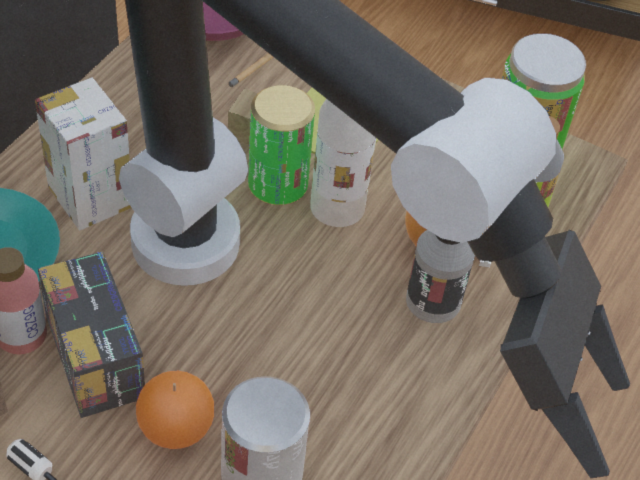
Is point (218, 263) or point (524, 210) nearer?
point (524, 210)

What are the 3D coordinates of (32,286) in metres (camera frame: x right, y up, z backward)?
(-0.264, -0.043, -1.101)

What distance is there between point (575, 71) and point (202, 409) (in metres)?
0.526

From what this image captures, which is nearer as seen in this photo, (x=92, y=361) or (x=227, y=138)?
(x=92, y=361)

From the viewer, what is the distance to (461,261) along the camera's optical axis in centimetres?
114.8

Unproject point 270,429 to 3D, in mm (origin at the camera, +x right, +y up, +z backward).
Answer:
(-41, -157, -995)

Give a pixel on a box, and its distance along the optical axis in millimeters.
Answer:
(92, 333), 1082 millimeters

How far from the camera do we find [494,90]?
0.874 metres

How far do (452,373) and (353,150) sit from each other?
0.792ft

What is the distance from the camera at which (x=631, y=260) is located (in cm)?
243.1

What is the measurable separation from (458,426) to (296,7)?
45.3 centimetres

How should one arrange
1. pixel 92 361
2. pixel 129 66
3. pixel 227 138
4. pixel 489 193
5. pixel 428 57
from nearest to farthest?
pixel 489 193, pixel 92 361, pixel 227 138, pixel 129 66, pixel 428 57

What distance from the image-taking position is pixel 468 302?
1.233m

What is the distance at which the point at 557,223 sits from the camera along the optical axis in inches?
51.61

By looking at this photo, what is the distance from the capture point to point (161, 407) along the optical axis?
3.467 feet

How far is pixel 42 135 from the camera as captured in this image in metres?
1.223

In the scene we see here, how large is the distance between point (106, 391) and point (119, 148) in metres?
0.254

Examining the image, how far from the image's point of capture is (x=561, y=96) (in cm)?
124.9
